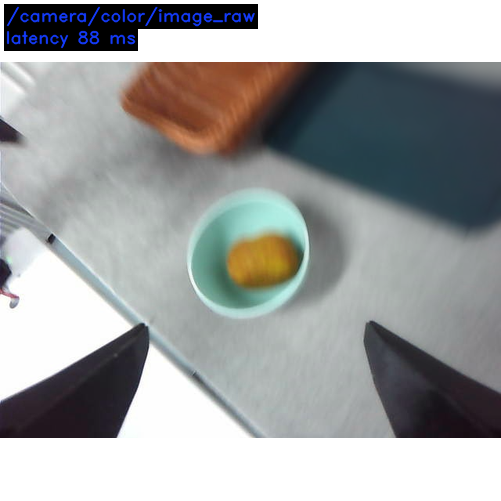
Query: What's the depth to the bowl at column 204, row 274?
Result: 34.8cm
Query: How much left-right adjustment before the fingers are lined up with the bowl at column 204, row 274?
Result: left: 5.2cm
